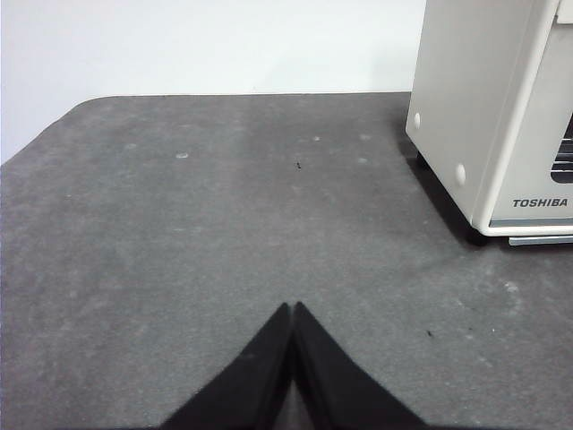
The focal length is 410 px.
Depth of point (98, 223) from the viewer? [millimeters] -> 377 mm
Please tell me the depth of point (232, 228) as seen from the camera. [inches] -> 14.5 in
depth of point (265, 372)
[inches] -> 3.2 in
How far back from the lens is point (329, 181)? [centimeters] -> 44.3 cm
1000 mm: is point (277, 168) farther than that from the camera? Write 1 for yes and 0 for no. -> 0
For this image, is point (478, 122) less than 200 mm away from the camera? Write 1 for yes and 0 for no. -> 0
